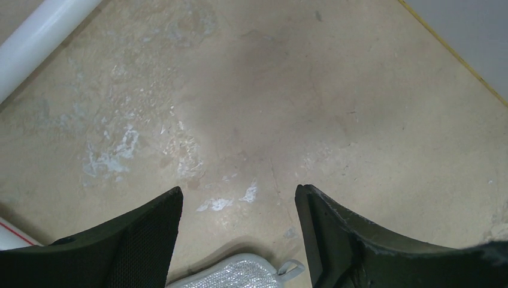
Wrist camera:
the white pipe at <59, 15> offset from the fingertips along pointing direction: 5.2 inches
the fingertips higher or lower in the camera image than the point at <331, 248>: higher
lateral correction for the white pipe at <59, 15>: left
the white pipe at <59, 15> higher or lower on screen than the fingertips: higher
